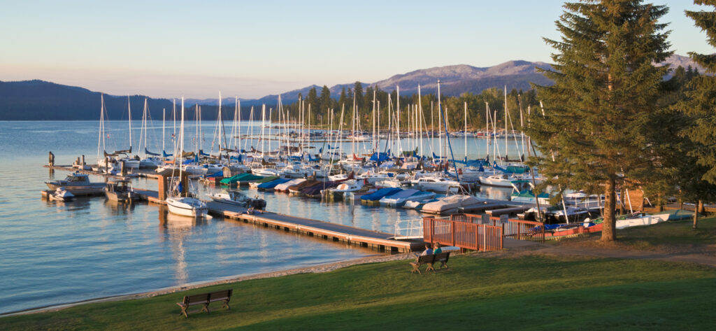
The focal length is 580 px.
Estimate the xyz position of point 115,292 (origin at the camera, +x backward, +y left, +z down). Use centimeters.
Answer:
(-2477, 1029, 536)

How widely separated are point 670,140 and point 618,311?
13260 millimetres

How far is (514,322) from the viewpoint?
37.6 ft

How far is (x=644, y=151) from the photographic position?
2273 cm

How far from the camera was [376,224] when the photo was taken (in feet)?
139

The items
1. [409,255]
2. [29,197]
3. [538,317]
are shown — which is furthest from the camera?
[29,197]

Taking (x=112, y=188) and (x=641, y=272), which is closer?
(x=641, y=272)

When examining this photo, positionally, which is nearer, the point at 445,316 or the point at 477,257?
the point at 445,316

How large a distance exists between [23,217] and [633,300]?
46.0m

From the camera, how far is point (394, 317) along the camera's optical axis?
12.9 m

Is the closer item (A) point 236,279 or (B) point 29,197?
(A) point 236,279

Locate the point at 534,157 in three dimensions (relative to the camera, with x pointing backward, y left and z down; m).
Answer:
(-24.95, -7.54, -0.36)

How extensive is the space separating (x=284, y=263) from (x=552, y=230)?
14816 millimetres

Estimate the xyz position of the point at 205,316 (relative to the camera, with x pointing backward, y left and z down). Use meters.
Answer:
(-16.12, 4.21, 4.17)

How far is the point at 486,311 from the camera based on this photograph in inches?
498

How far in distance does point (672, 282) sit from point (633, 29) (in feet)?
36.9

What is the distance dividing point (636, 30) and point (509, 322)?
16279 mm

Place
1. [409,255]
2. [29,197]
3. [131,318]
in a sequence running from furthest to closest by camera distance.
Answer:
1. [29,197]
2. [409,255]
3. [131,318]

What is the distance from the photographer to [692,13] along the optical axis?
66.8 feet

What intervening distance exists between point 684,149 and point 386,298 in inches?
525

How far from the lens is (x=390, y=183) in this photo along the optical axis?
61.3 meters

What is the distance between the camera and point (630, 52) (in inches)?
911

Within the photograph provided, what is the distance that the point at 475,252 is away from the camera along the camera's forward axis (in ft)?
78.6
